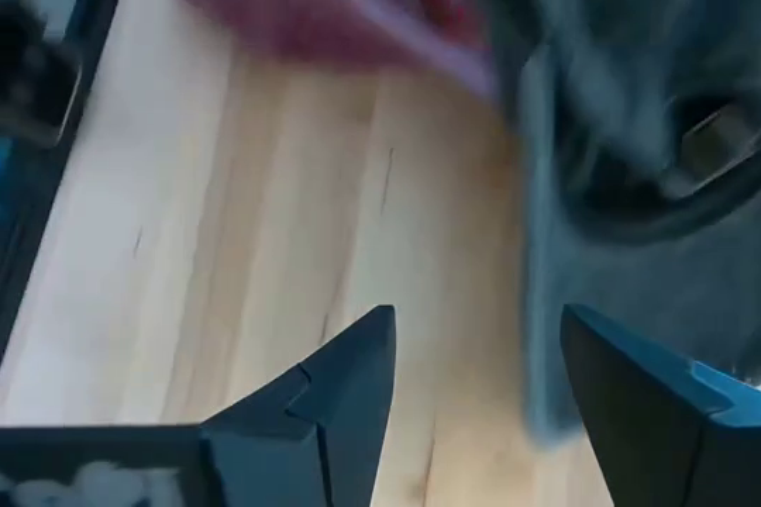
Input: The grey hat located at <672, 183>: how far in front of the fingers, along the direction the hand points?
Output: The grey hat located at <672, 183>: 8.1 centimetres.
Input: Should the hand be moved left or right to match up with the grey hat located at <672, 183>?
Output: For the grey hat located at <672, 183>, it's right.
